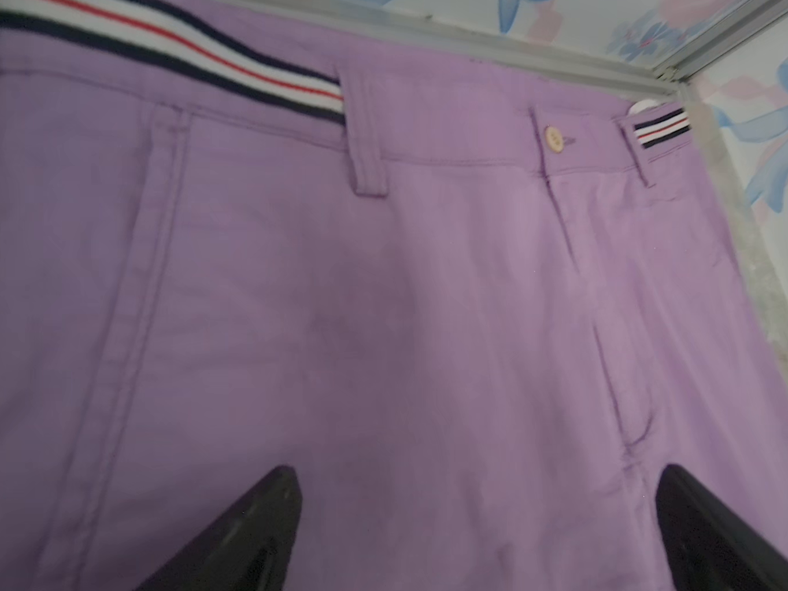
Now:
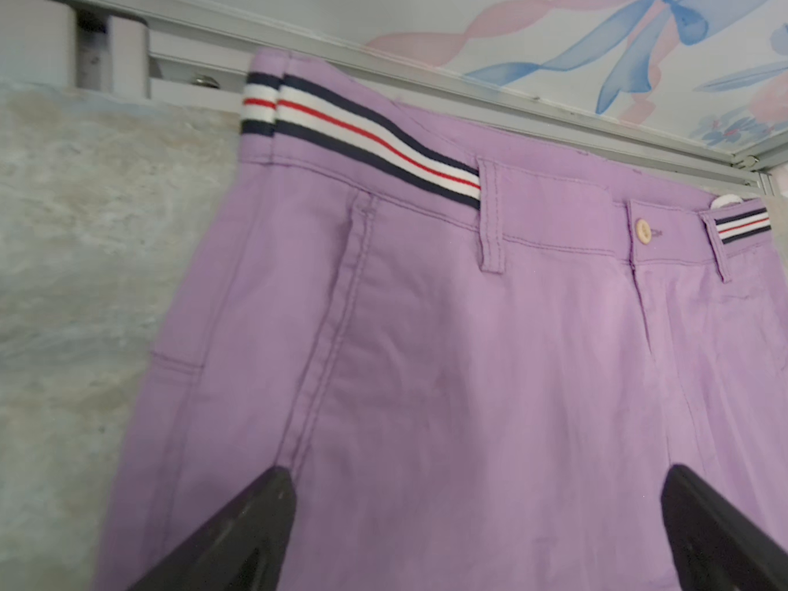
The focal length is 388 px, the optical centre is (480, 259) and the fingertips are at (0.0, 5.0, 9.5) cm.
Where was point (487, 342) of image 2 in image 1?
[372, 273]
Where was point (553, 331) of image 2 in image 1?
[458, 253]
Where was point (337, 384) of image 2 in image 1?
[158, 345]
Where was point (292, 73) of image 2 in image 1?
out of view
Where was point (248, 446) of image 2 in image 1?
[18, 439]
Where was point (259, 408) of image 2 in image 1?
[30, 388]
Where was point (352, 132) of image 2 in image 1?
[130, 26]
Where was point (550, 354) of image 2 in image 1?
[457, 278]
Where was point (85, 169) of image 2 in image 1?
out of view
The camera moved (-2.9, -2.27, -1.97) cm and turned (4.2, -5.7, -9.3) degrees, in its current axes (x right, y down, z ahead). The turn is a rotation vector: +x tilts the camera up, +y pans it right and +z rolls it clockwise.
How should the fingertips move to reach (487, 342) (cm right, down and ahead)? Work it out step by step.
Same point in image 1: (372, 273)
Lens distortion: small
Without the rotation = (372, 273) rotated by (-4.2, 5.7, 9.3) degrees = (409, 287)
Parallax in x = 409 - 487 = -78 px
Pixels from centre = 409 - 480 = -71 px
Depth = (focal length · move right - pixels from centre · move ahead) / parallax = (388 · (-2.9) - (-71) · (-1.97)) / (-78) = (-1125.2 - 139.87) / (-78) = -1265.07 / (-78) = 16.2 cm
Right of the camera ≈ 0.3 cm
Down from the camera ≈ 3.3 cm
From the fingertips = (right, down, depth) - fingertips = (0.3, 3.3, 16.2) - (0.0, 5.0, 9.5) = (0.3, -1.7, 6.7) cm
Between the fingers? no
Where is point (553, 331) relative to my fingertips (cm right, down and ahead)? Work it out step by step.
Same point in image 1: (458, 253)
Lens distortion: small
Without the rotation = (458, 253) rotated by (-4.2, 5.7, 9.3) degrees = (495, 281)
Parallax in x = 495 - 553 = -58 px
Pixels from centre = 495 - 480 = 15 px
Depth = (focal length · move right - pixels from centre · move ahead) / parallax = (388 · (-2.9) - 15 · (-1.97)) / (-58) = (-1125.2 - (-29.55)) / (-58) = -1095.65 / (-58) = 18.9 cm
Right of the camera ≈ 3.6 cm
Down from the camera ≈ 3.3 cm
From the fingertips = (right, down, depth) - fingertips = (3.6, 3.3, 18.9) - (0.0, 5.0, 9.5) = (3.6, -1.7, 9.4) cm
Between the fingers? no
